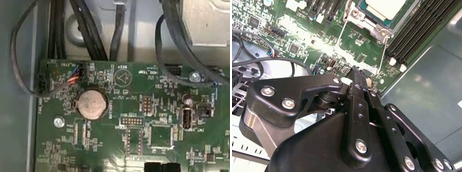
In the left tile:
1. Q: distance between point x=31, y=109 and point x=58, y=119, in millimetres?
Roughly 19 mm.
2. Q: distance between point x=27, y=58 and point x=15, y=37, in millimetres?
Roughly 28 mm.
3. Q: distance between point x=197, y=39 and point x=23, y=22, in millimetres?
Roughly 117 mm.
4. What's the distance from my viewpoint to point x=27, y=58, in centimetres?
Roughly 22.4 cm.
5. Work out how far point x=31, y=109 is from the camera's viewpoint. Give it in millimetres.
Roughly 234 mm.
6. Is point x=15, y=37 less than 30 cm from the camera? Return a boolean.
True
